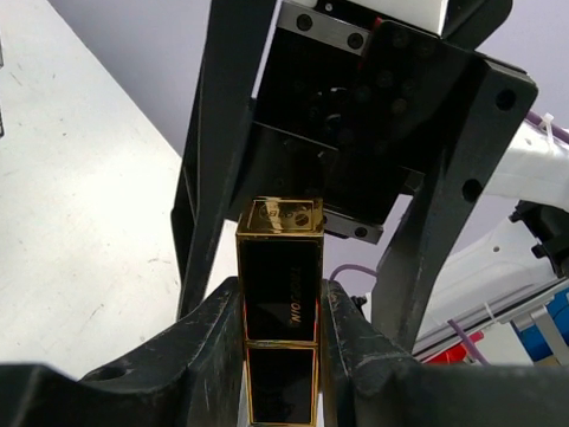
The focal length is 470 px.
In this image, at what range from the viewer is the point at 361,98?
178 mm

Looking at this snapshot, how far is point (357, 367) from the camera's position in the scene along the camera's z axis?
7.6 cm

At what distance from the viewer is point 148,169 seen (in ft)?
1.987

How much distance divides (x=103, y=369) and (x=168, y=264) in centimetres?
46.0

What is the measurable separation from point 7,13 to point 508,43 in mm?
644

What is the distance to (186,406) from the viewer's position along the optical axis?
0.073m

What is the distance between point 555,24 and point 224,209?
2.257 feet

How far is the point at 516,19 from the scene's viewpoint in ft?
2.129

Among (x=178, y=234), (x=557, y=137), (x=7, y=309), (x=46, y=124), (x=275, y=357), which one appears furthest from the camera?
(x=46, y=124)

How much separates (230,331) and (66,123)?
0.480 m

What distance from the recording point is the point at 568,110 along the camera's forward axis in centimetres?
69.2

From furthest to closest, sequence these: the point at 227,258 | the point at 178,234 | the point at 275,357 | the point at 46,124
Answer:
the point at 227,258 > the point at 46,124 > the point at 178,234 > the point at 275,357

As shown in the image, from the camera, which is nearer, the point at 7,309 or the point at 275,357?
the point at 275,357

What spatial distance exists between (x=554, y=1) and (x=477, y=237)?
0.369 meters

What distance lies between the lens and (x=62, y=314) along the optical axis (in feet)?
1.202

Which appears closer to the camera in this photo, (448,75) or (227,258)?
(448,75)

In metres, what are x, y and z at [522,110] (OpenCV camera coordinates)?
(0.083, -0.036, 0.161)

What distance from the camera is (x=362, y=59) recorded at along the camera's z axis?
6.76 inches

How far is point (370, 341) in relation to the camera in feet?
0.295

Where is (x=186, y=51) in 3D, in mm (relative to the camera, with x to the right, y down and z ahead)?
(-145, -240, 705)

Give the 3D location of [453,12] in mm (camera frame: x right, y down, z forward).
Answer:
(83, -99, 229)

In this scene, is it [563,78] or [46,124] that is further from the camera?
[563,78]

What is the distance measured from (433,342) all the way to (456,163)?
28.64 inches
